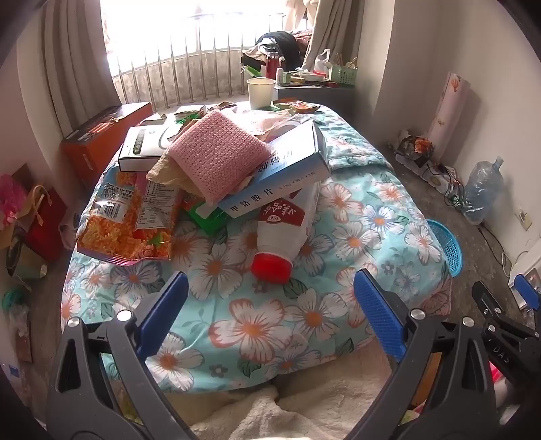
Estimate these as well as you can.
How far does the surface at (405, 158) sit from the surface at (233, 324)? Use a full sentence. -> The surface at (405, 158) lies at a distance from the surface at (233, 324) of about 1511 mm.
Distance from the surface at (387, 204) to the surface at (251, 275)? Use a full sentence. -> distance from the surface at (251, 275) to the surface at (387, 204) is roughly 234 mm
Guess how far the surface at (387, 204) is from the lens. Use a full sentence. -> The surface at (387, 204) sits 294 mm from the camera.
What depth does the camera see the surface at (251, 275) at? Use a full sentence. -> From the viewpoint of this photo, the surface at (251, 275) is 223 mm away.
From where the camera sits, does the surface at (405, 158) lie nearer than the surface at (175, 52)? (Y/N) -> Y
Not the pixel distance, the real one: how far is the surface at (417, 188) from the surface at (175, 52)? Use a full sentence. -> The estimated distance from the surface at (175, 52) to the surface at (417, 188) is 2512 mm.
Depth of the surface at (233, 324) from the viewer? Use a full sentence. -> The depth of the surface at (233, 324) is 183 mm.
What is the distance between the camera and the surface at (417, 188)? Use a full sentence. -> Looking through the camera, the surface at (417, 188) is about 1103 mm away.
